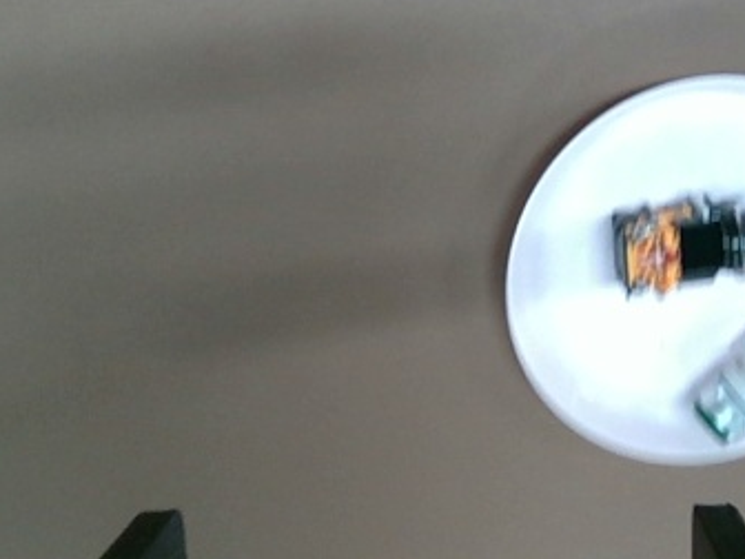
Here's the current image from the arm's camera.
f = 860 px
Q: how far the plate near (619, 362) from gripper fingers
A: 25.7 cm
